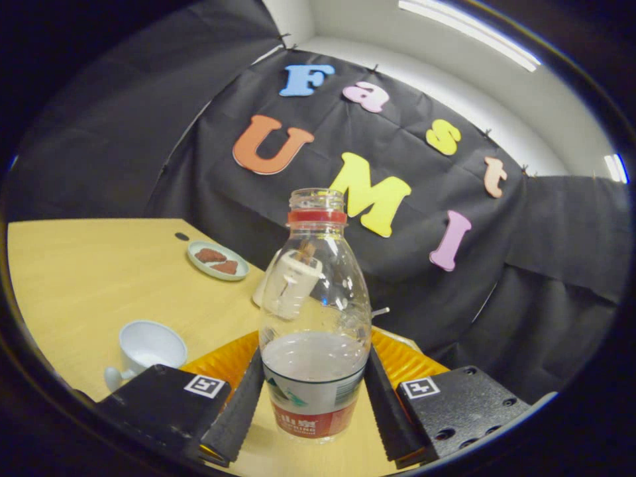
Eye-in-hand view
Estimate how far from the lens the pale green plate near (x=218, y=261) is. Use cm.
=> 61.6
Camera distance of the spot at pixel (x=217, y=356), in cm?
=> 9.2
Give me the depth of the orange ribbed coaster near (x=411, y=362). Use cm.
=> 8.7
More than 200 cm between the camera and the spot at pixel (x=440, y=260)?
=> No
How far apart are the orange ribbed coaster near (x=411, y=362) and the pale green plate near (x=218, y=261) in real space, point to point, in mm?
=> 638
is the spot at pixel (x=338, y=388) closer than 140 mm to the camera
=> Yes
